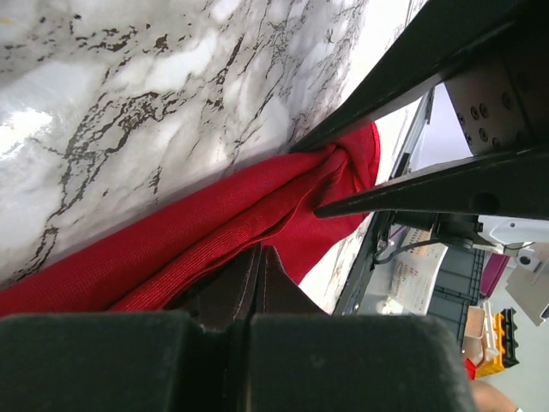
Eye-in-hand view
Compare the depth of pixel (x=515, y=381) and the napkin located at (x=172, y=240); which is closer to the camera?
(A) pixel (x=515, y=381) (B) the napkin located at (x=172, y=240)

(B) the napkin located at (x=172, y=240)

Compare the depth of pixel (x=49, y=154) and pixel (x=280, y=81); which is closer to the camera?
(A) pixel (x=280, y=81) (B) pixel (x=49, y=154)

(B) pixel (x=49, y=154)

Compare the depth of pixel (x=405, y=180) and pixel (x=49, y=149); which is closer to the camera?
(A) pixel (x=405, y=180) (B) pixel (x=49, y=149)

(B) pixel (x=49, y=149)

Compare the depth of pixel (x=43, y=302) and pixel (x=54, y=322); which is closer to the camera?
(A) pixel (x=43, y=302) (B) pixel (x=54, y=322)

(B) pixel (x=54, y=322)

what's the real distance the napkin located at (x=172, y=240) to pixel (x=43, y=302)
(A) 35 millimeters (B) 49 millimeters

(A) 35 millimeters

